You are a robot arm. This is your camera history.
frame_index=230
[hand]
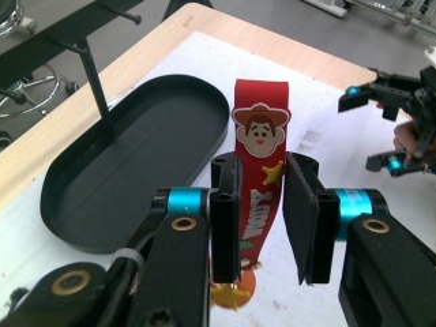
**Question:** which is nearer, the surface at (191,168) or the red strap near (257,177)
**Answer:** red strap near (257,177)

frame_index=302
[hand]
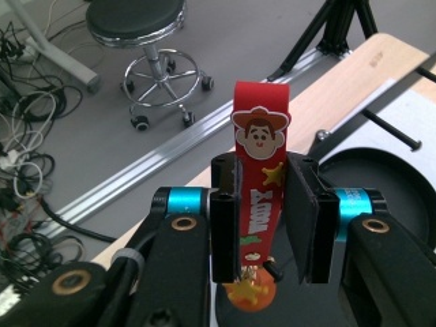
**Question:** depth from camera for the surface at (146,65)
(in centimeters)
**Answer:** 134.8

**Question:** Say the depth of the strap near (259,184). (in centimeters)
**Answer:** 11.4

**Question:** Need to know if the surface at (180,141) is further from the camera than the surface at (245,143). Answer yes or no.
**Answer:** Yes.

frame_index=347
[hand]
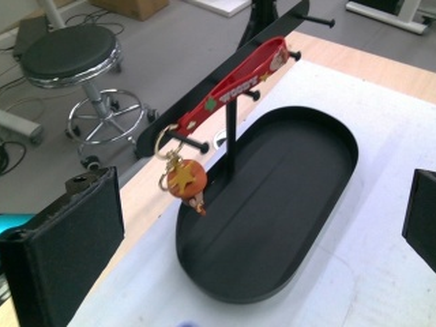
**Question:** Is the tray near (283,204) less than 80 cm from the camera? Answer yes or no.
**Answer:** Yes.

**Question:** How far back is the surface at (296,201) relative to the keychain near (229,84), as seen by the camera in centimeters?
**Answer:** 15.5

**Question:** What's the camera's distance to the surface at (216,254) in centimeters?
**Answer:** 34.6

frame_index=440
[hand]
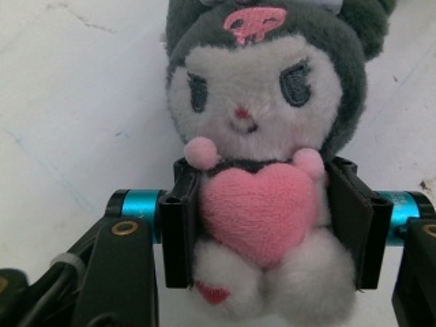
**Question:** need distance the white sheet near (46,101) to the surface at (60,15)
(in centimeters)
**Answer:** 5.2

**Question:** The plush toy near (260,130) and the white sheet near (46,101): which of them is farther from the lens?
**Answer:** white sheet

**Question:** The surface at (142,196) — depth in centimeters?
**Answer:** 8.4

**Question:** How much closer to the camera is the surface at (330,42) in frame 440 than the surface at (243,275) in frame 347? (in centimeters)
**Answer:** 26.2

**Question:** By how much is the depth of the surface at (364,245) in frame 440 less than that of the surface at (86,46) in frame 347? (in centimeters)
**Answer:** 89.9

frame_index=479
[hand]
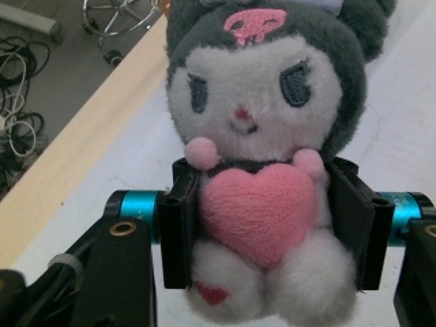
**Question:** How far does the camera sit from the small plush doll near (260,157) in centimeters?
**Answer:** 7.3

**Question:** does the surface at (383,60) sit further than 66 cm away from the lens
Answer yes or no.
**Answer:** No.

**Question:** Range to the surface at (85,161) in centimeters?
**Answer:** 35.8

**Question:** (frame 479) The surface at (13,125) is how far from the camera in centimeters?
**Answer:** 118.3

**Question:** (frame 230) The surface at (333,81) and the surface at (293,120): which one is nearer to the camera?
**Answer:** surface at (293,120)

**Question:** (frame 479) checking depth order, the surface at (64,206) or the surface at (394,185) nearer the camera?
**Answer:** surface at (394,185)

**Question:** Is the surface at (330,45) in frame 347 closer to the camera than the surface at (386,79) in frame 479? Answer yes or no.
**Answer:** No.

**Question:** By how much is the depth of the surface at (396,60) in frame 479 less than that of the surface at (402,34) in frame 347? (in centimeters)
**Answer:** 131.4

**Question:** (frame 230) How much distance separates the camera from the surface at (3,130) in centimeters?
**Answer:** 115.9

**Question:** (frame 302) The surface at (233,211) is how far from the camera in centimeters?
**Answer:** 7.9

